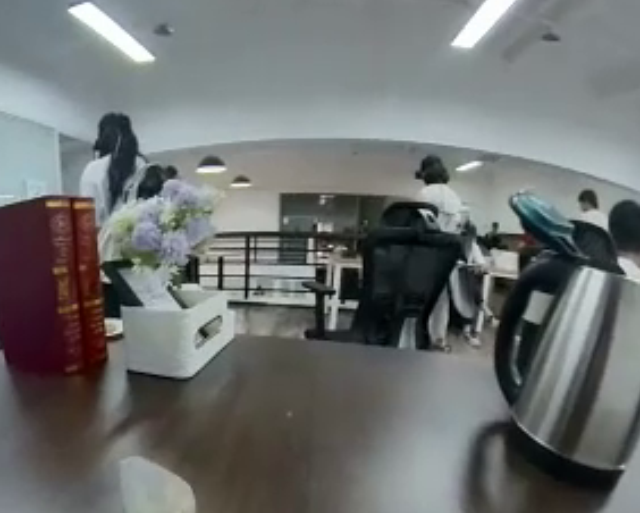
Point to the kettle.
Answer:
(586, 364)

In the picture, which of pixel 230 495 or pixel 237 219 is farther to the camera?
pixel 237 219

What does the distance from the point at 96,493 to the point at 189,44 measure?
4.939 meters

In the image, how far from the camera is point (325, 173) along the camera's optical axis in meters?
5.131

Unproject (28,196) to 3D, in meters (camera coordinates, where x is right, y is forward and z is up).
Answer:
(-2.863, 2.797, 0.852)

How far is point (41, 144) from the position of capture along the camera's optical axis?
10.084 ft

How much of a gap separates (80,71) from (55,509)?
16.342 feet

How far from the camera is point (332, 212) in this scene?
17.141ft

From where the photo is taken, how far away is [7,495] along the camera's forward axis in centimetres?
14.6

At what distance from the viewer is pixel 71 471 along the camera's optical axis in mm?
201

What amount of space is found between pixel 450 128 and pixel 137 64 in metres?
3.866

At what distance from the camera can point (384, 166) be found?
5.163 metres

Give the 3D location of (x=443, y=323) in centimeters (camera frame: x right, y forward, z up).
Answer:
(116.8, 339.2, -56.8)

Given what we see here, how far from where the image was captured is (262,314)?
4.219m

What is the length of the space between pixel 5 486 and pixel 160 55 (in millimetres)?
5016

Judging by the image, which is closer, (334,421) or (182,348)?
(334,421)

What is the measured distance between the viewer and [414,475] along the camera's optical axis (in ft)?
0.971

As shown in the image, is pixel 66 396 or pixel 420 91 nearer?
pixel 66 396
